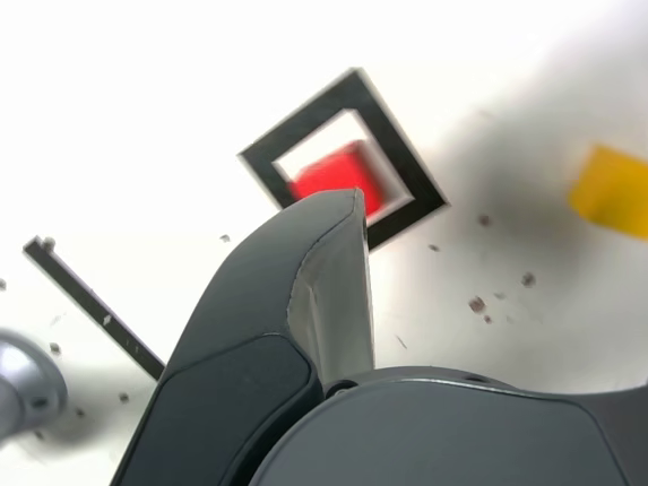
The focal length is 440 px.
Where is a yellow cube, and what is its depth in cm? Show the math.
Location: (627, 194)
Edge pixels: (613, 229), (640, 159)
Size in pixels = √((640 − 613)² + (229 − 159)²) = 75 px
Physical size ≈ 3.9 cm
Depth = focal length × physical size / size in pixels = 440 × 3.9 / 75 = 22.9 cm
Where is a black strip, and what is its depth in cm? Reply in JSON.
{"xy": [43, 257], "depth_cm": 33.7}
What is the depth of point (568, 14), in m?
0.24
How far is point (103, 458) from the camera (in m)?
0.42
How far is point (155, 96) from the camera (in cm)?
28.3
